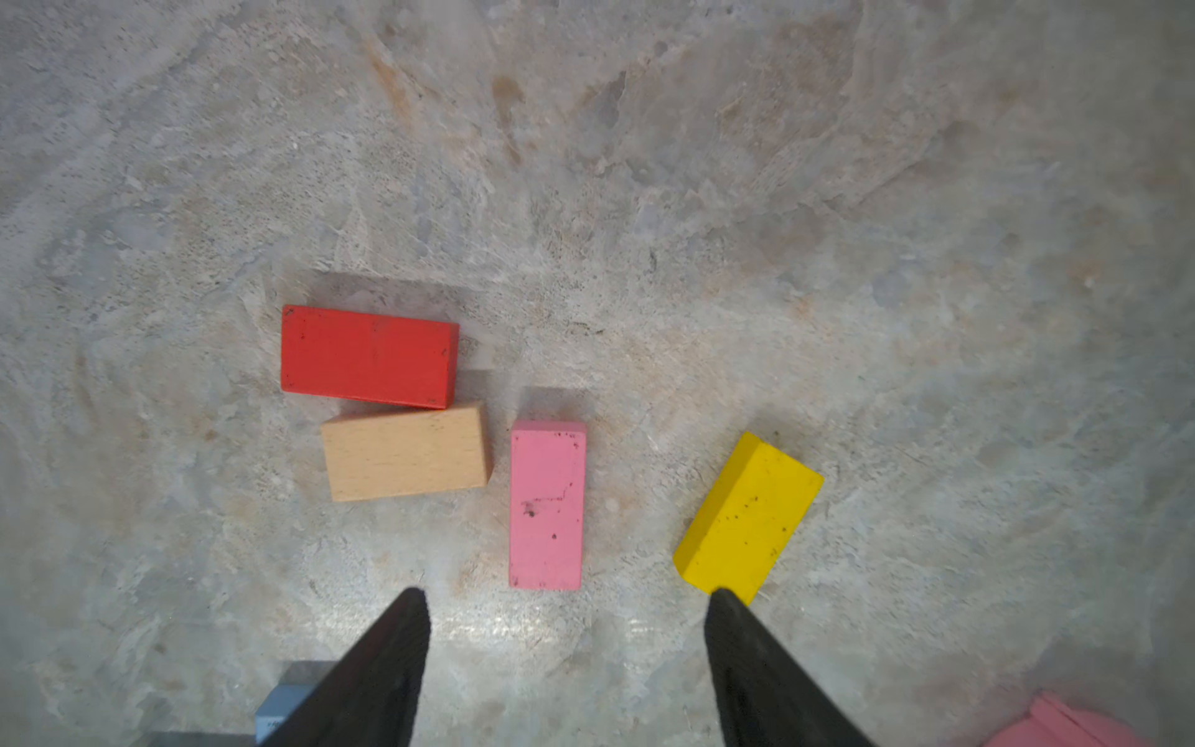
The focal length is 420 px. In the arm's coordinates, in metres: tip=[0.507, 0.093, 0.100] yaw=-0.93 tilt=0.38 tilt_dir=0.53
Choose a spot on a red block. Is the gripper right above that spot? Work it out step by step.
Red block: pixel (355, 356)
Going straight down, the gripper lands at: (566, 498)
Error right in the picture ~ -0.078 m
Error up in the picture ~ 0.052 m
Picture right, in the arm's axes = (cos(yaw), sin(yaw)) = (cos(-0.93), sin(-0.93)) = (0.598, -0.802)
Picture up, in the arm's axes = (-sin(yaw), cos(yaw)) = (0.802, 0.598)
Move = error right * picture right + error up * picture up = -0.078 * (0.598, -0.802) + 0.052 * (0.802, 0.598) = (-0.005, 0.094) m
Target = tip + move = (0.507, 0.093) + (-0.005, 0.094) = (0.502, 0.187) m
Distance to move = sqrt((-0.005)**2 + 0.094**2) = 0.094 m
Lined up (within 0.02 m)? 0.094 >= 0.02, so no
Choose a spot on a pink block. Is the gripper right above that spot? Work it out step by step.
Pink block: pixel (545, 444)
Going straight down, the gripper lands at: (566, 498)
Error right in the picture ~ -0.008 m
Error up in the picture ~ 0.020 m
Picture right, in the arm's axes = (cos(yaw), sin(yaw)) = (cos(-0.93), sin(-0.93)) = (0.598, -0.802)
Picture up, in the arm's axes = (-sin(yaw), cos(yaw)) = (0.802, 0.598)
Move = error right * picture right + error up * picture up = -0.008 * (0.598, -0.802) + 0.020 * (0.802, 0.598) = (0.011, 0.018) m
Target = tip + move = (0.507, 0.093) + (0.011, 0.018) = (0.518, 0.111) m
Distance to move = sqrt(0.011**2 + 0.018**2) = 0.021 m
Lined up (within 0.02 m)? 0.021 >= 0.02, so no
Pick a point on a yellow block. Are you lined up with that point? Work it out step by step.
Yellow block: pixel (761, 496)
Going straight down, the gripper lands at: (566, 498)
Error right in the picture ~ 0.076 m
Error up in the picture ~ 0.000 m
Picture right, in the arm's axes = (cos(yaw), sin(yaw)) = (cos(-0.93), sin(-0.93)) = (0.598, -0.802)
Picture up, in the arm's axes = (-sin(yaw), cos(yaw)) = (0.802, 0.598)
Move = error right * picture right + error up * picture up = 0.076 * (0.598, -0.802) + 0.000 * (0.802, 0.598) = (0.045, -0.061) m
Target = tip + move = (0.507, 0.093) + (0.045, -0.061) = (0.552, 0.032) m
Distance to move = sqrt(0.045**2 + (-0.061)**2) = 0.076 m
Lined up (within 0.02 m)? 0.076 >= 0.02, so no
